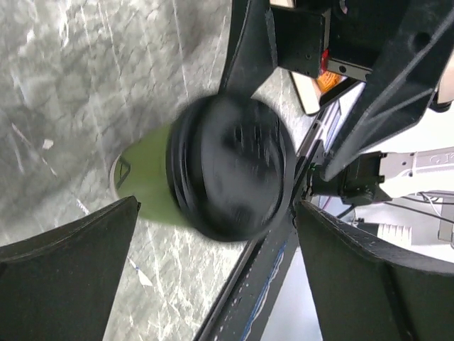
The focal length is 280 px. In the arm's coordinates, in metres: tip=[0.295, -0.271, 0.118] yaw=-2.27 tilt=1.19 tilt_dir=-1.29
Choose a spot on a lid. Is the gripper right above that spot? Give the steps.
Lid: pixel (237, 161)
Going straight down, the gripper lands at: (215, 205)
Gap right in the picture ≈ 0.002 m
Gap up in the picture ≈ 0.024 m
Picture right, in the arm's axes = (cos(yaw), sin(yaw)) = (cos(-2.27), sin(-2.27)) = (-0.644, -0.765)
Picture up, in the arm's axes = (-sin(yaw), cos(yaw)) = (0.765, -0.644)
Move = gap right * picture right + gap up * picture up = 0.002 * (-0.644, -0.765) + 0.024 * (0.765, -0.644) = (0.017, -0.017) m
Target = tip + move = (0.295, -0.271) + (0.017, -0.017) = (0.312, -0.288) m
Length of the move = sqrt(0.017^2 + (-0.017)^2) = 0.024 m
Lined up (within 0.02 m)? 0.024 >= 0.02, so no
